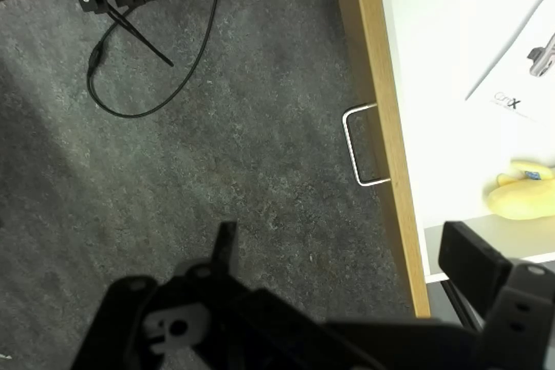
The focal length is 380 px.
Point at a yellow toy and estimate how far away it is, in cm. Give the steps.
Pixel: (533, 201)
Endpoints: (537, 163), (538, 218)
Size in pixels = √((538 − 537)² + (218 − 163)²) = 55 px
Physical size ≈ 6.7 cm
Distance from the camera = focal length × physical size ÷ size in pixels = 380 × 6.7 ÷ 55 = 46.3 cm
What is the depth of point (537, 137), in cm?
46.0
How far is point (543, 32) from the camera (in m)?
0.40
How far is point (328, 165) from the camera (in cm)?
136.1
